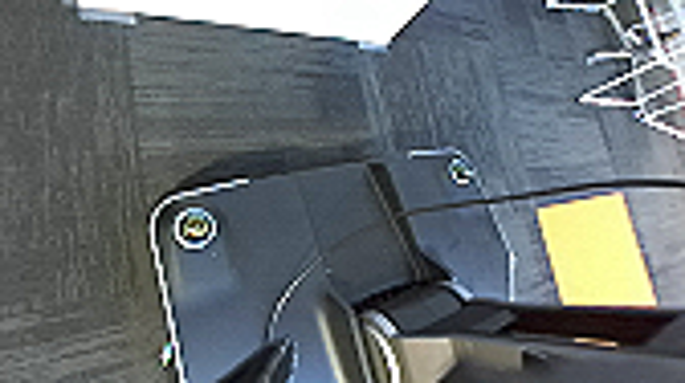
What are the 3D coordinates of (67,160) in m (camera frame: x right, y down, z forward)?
(-0.504, -0.076, 0.677)

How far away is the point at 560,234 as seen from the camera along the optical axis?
1.336 meters

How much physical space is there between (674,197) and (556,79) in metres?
0.943

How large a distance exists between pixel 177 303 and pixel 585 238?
1484 mm

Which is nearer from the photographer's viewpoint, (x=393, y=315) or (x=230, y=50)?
(x=393, y=315)

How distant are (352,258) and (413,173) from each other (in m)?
0.222

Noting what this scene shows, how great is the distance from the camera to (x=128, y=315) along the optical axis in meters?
0.670

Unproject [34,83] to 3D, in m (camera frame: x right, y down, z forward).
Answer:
(-0.565, -0.221, 0.677)

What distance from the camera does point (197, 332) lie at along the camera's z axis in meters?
0.464

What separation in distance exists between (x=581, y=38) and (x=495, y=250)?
5.478ft

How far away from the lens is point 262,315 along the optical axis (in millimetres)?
505

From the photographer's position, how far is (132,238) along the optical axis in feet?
2.301

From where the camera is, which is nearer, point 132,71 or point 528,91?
point 132,71

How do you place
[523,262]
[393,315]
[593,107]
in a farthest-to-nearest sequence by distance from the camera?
[593,107] → [523,262] → [393,315]

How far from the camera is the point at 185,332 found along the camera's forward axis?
458mm

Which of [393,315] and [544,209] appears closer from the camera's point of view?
[393,315]

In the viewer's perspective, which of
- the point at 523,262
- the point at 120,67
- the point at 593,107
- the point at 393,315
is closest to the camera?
the point at 393,315

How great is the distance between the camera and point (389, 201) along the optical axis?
0.707 meters

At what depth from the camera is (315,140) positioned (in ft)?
3.120

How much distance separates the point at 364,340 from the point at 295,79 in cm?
70.1

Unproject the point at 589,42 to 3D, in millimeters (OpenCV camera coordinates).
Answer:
(1283, -812, 1852)

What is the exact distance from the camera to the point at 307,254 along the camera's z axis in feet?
1.862

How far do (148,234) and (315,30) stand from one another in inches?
27.37
